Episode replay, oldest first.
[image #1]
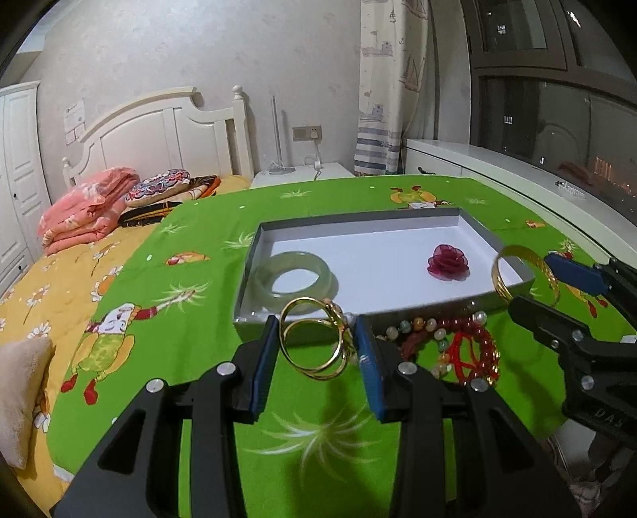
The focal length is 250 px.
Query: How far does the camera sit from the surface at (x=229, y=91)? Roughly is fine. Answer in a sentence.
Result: The camera depth at the surface at (x=229, y=91) is 112 centimeters.
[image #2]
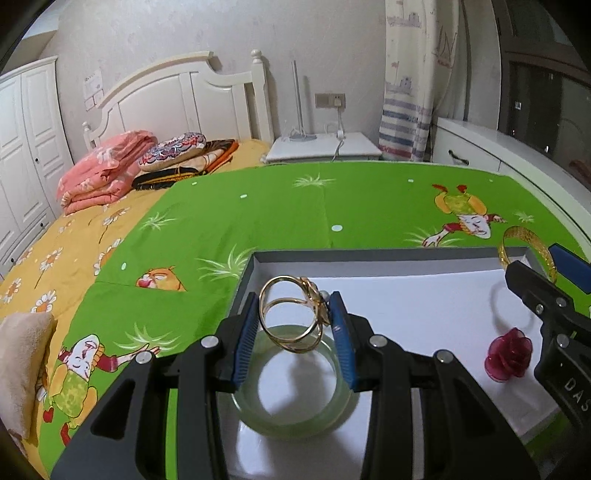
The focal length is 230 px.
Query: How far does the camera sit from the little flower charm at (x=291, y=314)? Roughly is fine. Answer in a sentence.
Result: By my estimate, the little flower charm at (x=291, y=314) is 17 centimeters from the camera.
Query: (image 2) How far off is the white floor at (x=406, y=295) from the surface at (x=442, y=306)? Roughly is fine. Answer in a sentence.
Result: The real-world distance between the surface at (x=442, y=306) and the white floor at (x=406, y=295) is approximately 3 centimeters.
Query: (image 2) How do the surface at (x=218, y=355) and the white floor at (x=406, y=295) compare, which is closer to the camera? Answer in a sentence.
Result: Between the surface at (x=218, y=355) and the white floor at (x=406, y=295), the one more in the foreground is the surface at (x=218, y=355).
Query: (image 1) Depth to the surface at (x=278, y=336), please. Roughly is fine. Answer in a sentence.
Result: The depth of the surface at (x=278, y=336) is 11 centimeters.
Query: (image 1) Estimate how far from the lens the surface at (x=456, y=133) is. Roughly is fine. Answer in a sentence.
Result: The camera sees the surface at (x=456, y=133) at a depth of 95 centimeters.
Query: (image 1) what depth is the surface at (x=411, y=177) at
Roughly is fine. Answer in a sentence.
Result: The surface at (x=411, y=177) sits 56 centimeters from the camera.
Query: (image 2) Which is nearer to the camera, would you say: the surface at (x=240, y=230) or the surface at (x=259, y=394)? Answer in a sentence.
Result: Measured from the camera, the closer of the surface at (x=240, y=230) and the surface at (x=259, y=394) is the surface at (x=259, y=394).
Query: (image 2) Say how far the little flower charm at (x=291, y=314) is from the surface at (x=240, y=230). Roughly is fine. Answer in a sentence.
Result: The segment joining the little flower charm at (x=291, y=314) and the surface at (x=240, y=230) has a length of 14 centimeters.
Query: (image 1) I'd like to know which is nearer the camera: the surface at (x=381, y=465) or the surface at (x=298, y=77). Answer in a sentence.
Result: Of the two, the surface at (x=381, y=465) and the surface at (x=298, y=77), the one nearest the camera is the surface at (x=381, y=465).
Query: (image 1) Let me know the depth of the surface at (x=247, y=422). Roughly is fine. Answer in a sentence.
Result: The camera sees the surface at (x=247, y=422) at a depth of 6 centimeters.
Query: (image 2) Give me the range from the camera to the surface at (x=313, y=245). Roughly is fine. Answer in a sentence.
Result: The surface at (x=313, y=245) lies at roughly 23 centimeters from the camera.
